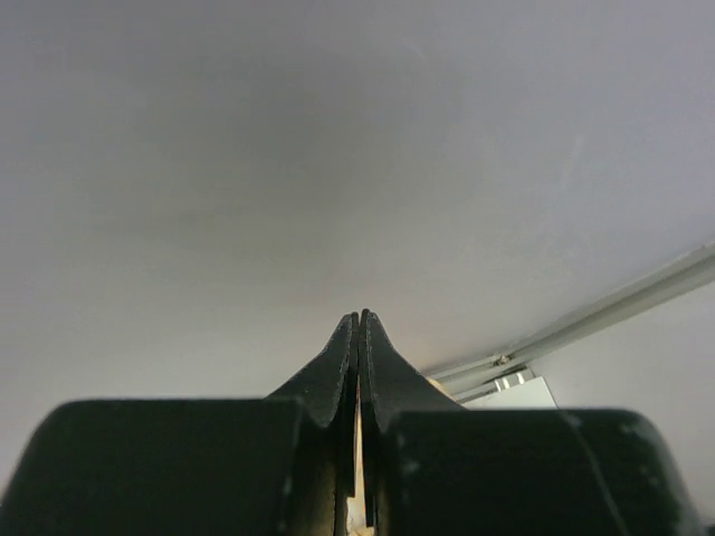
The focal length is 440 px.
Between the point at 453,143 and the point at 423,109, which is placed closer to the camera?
the point at 423,109

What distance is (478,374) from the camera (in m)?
0.651

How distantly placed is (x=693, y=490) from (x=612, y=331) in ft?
0.619

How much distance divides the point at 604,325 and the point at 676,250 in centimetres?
15.4

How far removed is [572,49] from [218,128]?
12.2 centimetres

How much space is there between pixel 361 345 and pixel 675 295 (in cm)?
48.4

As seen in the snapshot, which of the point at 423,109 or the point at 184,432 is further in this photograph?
the point at 423,109

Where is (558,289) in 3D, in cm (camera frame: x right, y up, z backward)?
(18.8, -2.0, -42.3)

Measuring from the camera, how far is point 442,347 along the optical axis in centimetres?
48.7

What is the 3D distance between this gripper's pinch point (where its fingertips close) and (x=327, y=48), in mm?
86

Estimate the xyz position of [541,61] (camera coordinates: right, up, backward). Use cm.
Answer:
(6.1, 7.2, -15.0)

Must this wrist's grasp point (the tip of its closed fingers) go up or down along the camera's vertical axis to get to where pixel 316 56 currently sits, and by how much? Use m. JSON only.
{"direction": "up", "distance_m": 0.079}

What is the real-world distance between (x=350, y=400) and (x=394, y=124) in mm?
109

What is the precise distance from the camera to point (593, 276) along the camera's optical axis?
418 millimetres

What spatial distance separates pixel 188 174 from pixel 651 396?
1.858 ft

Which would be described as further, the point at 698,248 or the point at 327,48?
the point at 698,248

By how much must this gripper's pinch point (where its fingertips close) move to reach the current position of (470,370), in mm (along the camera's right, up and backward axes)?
(161, -131, -503)

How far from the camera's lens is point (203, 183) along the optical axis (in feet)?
0.511

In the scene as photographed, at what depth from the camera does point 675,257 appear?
1.427 feet

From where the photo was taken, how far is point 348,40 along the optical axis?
0.122 meters

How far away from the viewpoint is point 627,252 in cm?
38.0

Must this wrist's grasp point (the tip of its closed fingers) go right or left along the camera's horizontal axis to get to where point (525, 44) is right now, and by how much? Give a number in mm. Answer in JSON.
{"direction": "right", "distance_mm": 54}

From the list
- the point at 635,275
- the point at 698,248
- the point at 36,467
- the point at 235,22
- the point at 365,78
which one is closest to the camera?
the point at 36,467

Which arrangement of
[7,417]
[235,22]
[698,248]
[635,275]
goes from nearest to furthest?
[235,22] < [7,417] < [698,248] < [635,275]

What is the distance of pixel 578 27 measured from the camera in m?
0.140

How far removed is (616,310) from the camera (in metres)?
0.510

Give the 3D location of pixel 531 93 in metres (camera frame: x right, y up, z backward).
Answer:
(0.062, 0.066, -0.162)
